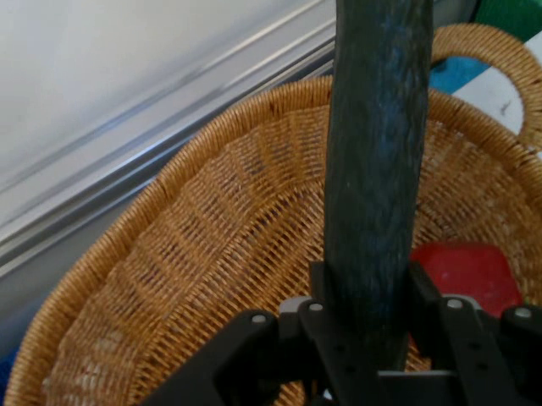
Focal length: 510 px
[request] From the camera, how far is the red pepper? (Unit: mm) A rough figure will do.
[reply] 307
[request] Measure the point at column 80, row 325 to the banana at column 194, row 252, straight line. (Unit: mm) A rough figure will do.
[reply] Not in frame.
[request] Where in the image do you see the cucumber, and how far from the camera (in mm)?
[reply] column 378, row 168, 149 mm
